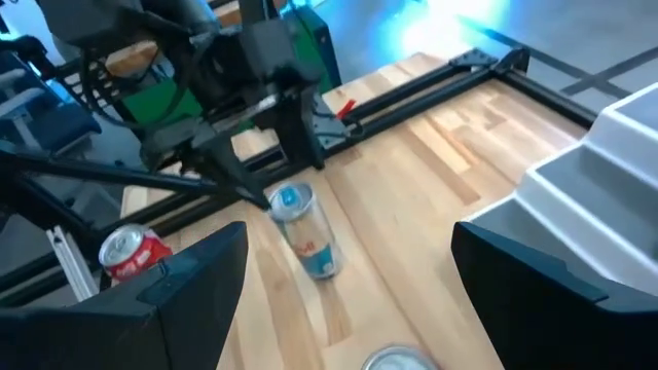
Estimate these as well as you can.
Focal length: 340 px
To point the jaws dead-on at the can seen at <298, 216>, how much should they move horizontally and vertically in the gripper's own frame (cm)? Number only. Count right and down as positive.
-4.0, 9.1
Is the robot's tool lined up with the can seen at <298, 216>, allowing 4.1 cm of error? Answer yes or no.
no
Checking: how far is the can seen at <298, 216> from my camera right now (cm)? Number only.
33.0
